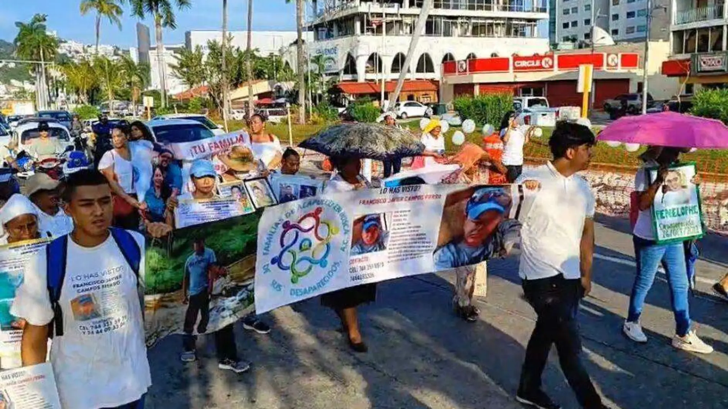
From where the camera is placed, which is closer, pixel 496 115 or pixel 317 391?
pixel 317 391

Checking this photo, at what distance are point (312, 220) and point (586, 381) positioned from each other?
208cm

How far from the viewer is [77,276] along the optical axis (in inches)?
108

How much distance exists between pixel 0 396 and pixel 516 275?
5.77 metres

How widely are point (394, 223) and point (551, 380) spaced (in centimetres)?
158

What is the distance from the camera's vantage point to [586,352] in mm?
5188

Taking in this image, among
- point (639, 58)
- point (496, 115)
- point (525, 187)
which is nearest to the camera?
point (525, 187)

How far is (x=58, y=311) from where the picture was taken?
274 centimetres

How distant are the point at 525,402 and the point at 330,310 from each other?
8.16ft

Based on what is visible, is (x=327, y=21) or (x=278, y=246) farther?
(x=327, y=21)

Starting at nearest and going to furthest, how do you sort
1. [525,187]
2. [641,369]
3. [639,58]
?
[525,187] → [641,369] → [639,58]

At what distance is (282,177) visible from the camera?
6.23 m

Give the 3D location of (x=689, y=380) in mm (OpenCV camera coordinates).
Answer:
(2247, 1209, 4660)

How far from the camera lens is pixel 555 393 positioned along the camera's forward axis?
14.8 ft

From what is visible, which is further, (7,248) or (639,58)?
(639,58)

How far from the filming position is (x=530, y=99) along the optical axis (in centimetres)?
4322

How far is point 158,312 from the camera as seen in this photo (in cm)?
390

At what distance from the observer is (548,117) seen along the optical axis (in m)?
33.4

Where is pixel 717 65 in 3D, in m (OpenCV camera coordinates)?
(22.80, -8.93, 43.59)

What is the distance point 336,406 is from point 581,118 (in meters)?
9.46

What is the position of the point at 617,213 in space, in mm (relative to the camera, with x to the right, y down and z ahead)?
(4196, 155, 11188)

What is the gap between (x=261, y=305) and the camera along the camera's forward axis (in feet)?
15.1

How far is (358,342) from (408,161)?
22.8 ft
